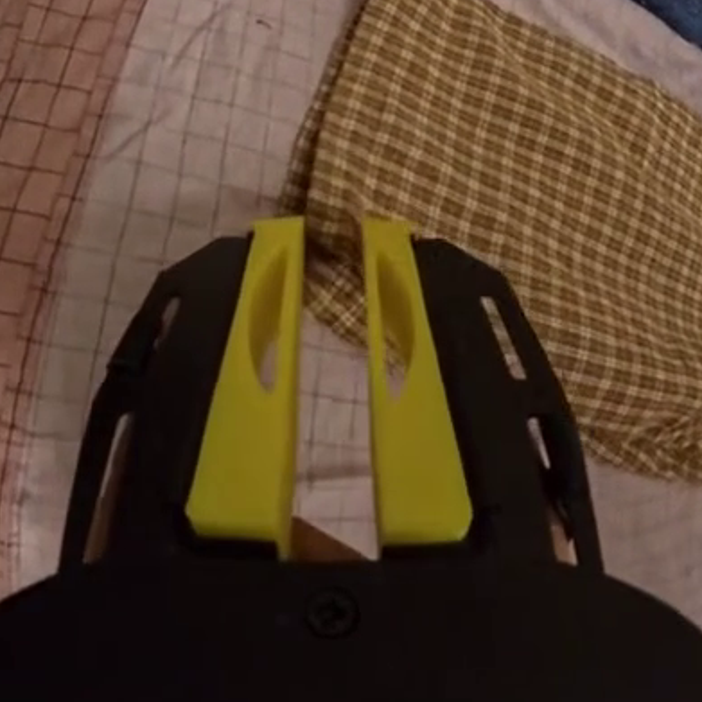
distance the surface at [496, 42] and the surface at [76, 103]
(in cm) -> about 34.0cm
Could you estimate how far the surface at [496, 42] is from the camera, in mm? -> about 370mm
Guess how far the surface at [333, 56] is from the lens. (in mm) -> about 327mm
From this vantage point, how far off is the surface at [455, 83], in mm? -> about 358mm
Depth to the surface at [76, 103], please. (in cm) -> about 25.5cm
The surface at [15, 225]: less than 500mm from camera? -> yep
